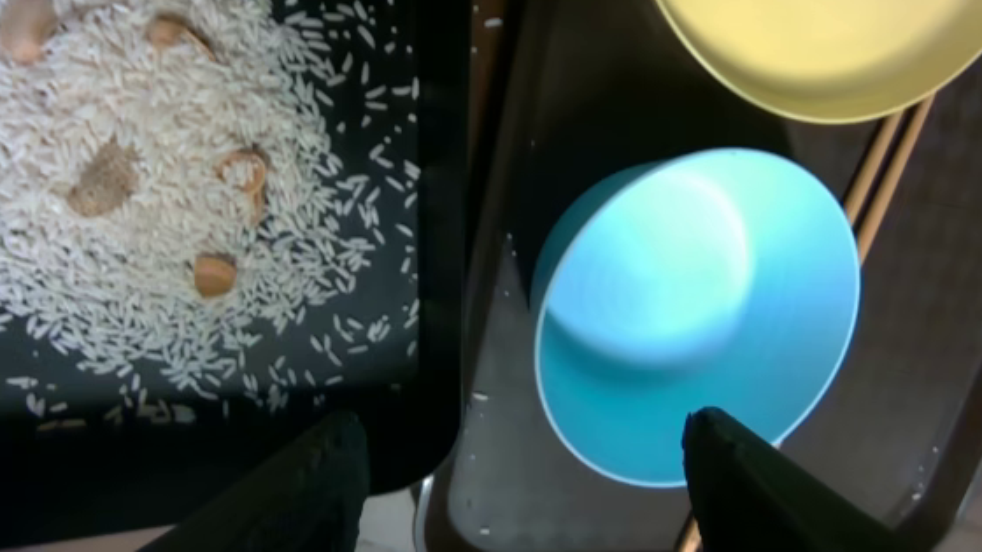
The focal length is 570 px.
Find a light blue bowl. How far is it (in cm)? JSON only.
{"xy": [698, 272], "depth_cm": 23.3}
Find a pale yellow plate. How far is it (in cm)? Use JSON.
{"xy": [835, 14], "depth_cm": 21.9}
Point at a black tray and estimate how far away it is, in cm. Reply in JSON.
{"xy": [58, 484], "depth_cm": 17.1}
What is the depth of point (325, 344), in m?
0.20
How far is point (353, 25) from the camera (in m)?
0.18
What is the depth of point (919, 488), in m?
0.31
